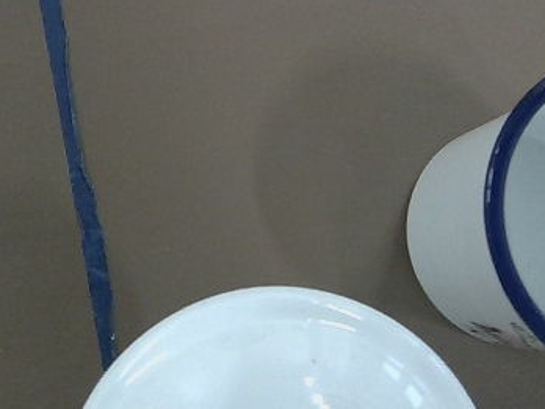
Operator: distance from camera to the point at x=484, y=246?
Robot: 24.7 centimetres
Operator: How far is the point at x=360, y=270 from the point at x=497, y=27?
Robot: 13.7 centimetres
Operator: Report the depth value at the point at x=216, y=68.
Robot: 33.3 centimetres
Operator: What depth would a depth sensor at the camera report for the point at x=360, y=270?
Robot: 33.4 centimetres
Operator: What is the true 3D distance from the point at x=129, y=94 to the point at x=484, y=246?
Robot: 16.8 centimetres
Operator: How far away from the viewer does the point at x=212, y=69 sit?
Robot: 33.2 centimetres
